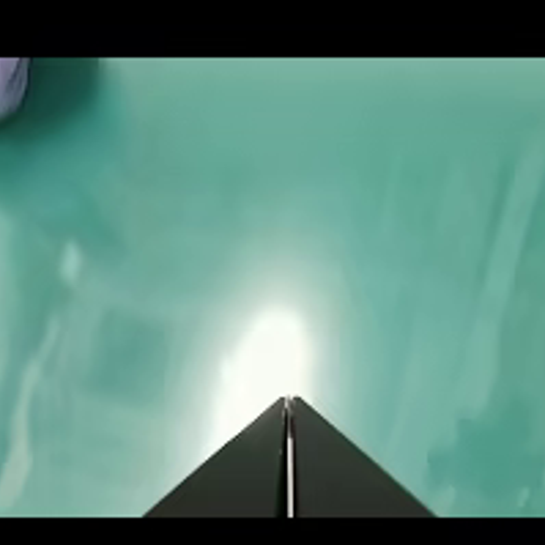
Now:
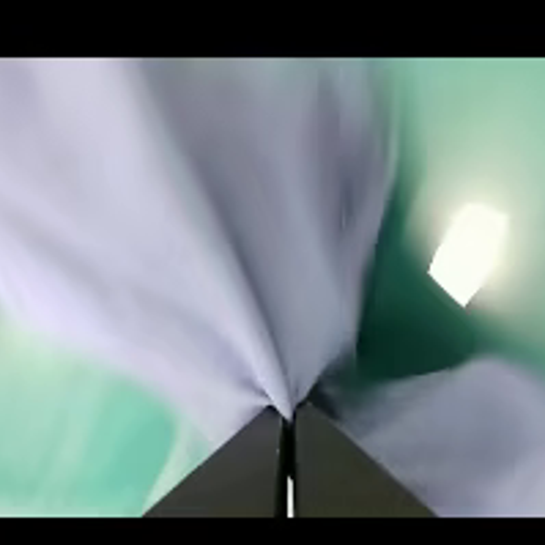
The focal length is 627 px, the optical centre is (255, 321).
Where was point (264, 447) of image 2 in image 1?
on the gripper
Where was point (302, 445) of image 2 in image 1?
on the gripper
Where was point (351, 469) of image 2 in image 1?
on the gripper
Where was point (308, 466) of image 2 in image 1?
on the gripper
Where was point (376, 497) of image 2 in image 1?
on the gripper
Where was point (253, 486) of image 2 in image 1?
on the gripper
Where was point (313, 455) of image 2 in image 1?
on the gripper
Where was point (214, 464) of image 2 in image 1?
on the gripper
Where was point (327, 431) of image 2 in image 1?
on the gripper
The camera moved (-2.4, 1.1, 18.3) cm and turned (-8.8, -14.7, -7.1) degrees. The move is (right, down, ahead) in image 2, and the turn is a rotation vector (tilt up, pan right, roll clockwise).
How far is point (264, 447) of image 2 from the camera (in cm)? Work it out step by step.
Match in image 1: it moves with the camera, so can't triangulate
Depth ~ 13.3 cm
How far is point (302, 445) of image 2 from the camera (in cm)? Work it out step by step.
Match in image 1: it moves with the camera, so can't triangulate
Depth ~ 13.8 cm
